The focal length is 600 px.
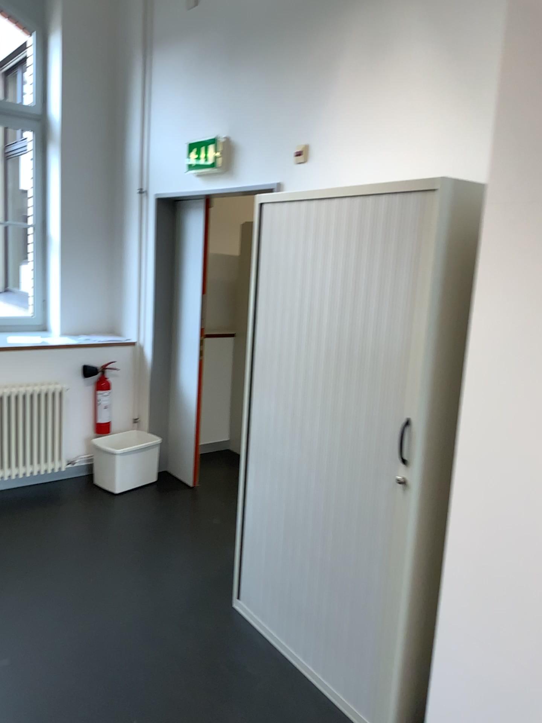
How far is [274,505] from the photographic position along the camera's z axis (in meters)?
2.54

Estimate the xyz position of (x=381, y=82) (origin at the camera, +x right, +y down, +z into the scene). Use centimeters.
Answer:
(47, -115, 255)

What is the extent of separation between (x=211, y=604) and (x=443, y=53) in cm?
256

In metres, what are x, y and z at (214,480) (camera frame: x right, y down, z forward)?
(-0.41, 0.93, 4.41)

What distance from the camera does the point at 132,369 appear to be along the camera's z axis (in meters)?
4.47

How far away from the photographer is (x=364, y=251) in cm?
202

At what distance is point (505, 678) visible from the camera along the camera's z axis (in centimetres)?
167

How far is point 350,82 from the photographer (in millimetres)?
2693

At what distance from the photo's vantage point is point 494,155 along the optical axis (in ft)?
5.31

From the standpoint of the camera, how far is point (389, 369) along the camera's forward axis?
195cm

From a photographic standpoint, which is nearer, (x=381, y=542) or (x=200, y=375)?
(x=381, y=542)

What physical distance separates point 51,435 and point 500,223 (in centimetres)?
333

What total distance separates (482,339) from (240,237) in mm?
3261

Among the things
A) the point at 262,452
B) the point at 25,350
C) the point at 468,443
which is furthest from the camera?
the point at 25,350

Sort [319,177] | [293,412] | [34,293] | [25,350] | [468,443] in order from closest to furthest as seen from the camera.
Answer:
[468,443] → [293,412] → [319,177] → [25,350] → [34,293]

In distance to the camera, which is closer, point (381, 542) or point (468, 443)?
point (468, 443)

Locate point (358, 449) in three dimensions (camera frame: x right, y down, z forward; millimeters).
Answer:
(307, 331, 2082)

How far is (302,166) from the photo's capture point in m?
2.97

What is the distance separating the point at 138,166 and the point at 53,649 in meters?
3.18

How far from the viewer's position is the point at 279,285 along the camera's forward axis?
2436 millimetres

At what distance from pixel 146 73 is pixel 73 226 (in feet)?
3.97

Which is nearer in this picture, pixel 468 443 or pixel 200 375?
pixel 468 443

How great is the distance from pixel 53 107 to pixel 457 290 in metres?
3.65
